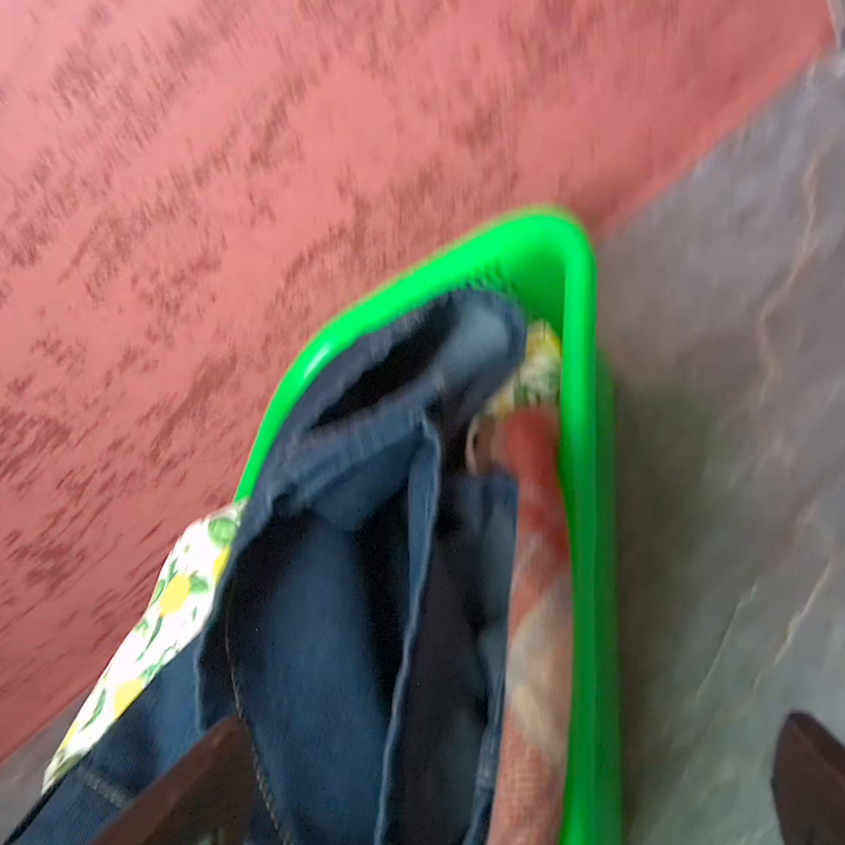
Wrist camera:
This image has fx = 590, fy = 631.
Q1. how far in front of the tool tip is the navy denim skirt at (330, 612), along the approach
A1. 10.7 centimetres ahead.

Q2. how far in front of the tool tip is the rust-red plaid skirt at (534, 630), along the approach
A2. 6.8 centimetres ahead.

Q3. Checking alignment with the rust-red plaid skirt at (534, 630): does the arm go left or right?
A3. Easy: right.

